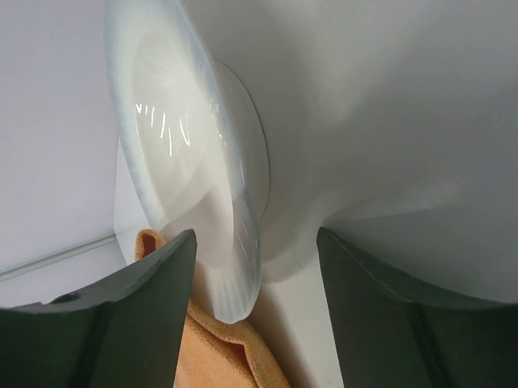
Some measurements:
Input: The orange cloth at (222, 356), left of the hand or right of it?
Output: The answer is left.
